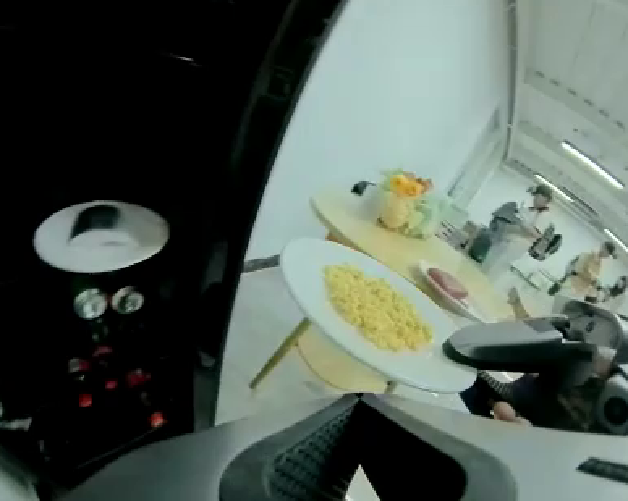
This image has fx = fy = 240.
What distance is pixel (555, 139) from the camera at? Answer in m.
2.79m.
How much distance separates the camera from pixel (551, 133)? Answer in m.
2.78m.
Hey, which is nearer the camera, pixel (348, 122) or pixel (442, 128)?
Pixel (348, 122).
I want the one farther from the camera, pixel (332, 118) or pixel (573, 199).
Pixel (573, 199).
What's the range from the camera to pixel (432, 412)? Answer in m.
0.07m.
